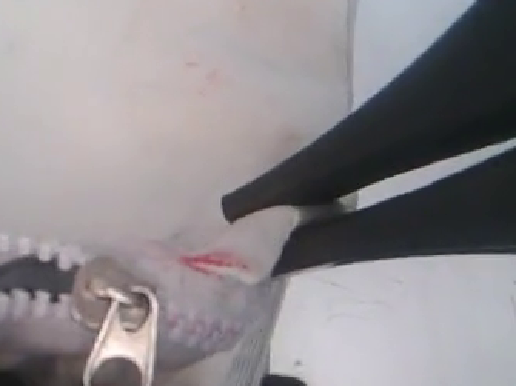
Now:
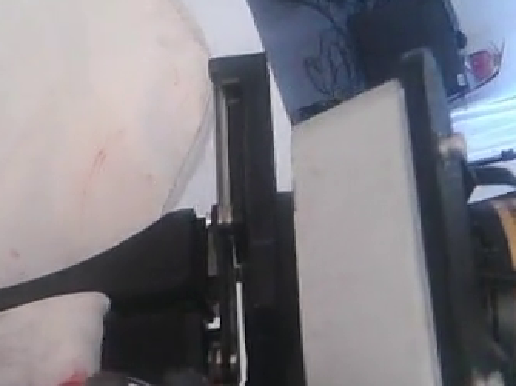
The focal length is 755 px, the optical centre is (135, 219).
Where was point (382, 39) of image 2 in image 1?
out of view
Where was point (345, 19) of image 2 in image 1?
out of view
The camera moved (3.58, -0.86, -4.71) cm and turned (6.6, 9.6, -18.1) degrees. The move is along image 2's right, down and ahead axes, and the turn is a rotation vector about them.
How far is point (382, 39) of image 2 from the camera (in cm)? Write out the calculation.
In image 1: out of view, so can't triangulate
Estimated depth ~ 356.7 cm
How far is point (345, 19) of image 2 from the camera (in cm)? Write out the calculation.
In image 1: out of view, so can't triangulate
Estimated depth ~ 361.6 cm
